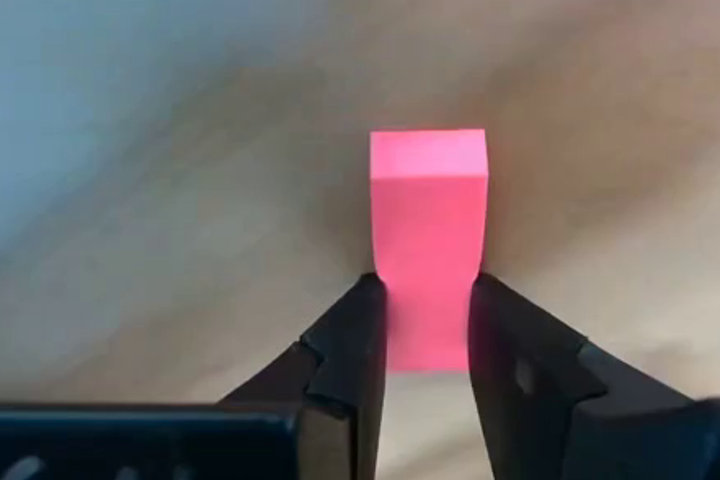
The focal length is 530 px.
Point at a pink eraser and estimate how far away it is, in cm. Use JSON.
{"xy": [430, 165], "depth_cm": 9.2}
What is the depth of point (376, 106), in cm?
9.7
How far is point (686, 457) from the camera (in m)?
0.044
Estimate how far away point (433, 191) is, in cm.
9.3
